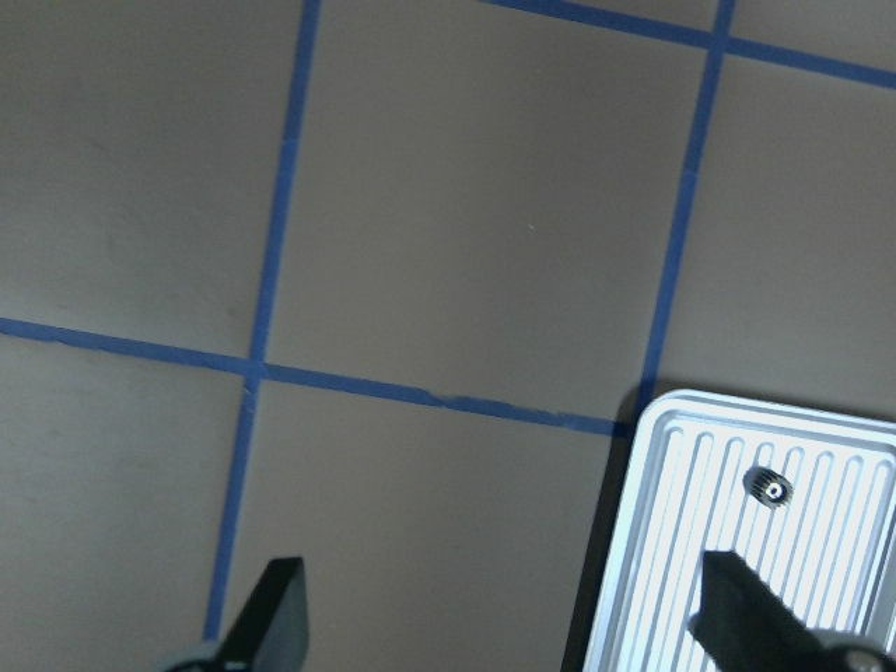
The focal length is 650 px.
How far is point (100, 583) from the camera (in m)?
0.407
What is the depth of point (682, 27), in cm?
38.1
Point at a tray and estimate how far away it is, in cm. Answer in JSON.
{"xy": [686, 532], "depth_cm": 41.7}
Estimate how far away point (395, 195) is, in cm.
38.5
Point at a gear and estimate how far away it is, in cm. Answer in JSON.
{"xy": [769, 485], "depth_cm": 41.0}
